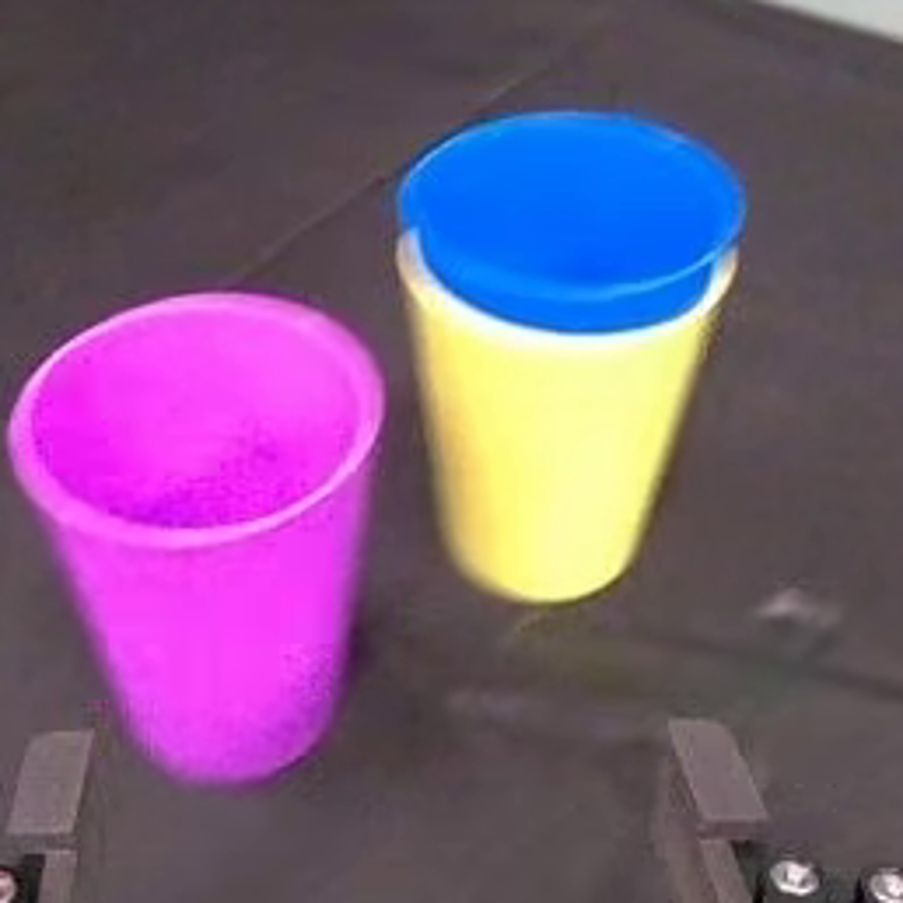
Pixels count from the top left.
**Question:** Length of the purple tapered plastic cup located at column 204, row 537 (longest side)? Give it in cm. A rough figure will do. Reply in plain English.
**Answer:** Based on the photo, the length of the purple tapered plastic cup located at column 204, row 537 is estimated at 9 cm.

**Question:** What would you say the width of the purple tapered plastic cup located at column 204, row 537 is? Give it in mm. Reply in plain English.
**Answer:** For the purple tapered plastic cup located at column 204, row 537, the width is 56 mm.

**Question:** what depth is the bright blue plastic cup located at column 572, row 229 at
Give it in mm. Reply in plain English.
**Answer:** The bright blue plastic cup located at column 572, row 229 is at a depth of 303 mm.

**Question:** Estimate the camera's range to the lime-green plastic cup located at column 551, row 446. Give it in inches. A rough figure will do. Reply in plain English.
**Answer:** The range from the camera to the lime-green plastic cup located at column 551, row 446 is 11 in.

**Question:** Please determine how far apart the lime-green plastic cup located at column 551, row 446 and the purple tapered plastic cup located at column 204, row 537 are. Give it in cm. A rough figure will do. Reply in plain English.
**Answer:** From the lime-green plastic cup located at column 551, row 446 to the purple tapered plastic cup located at column 204, row 537 it is 8 cm.

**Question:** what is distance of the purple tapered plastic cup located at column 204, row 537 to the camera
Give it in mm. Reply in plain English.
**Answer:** The distance from the camera to the purple tapered plastic cup located at column 204, row 537 is 219 mm.

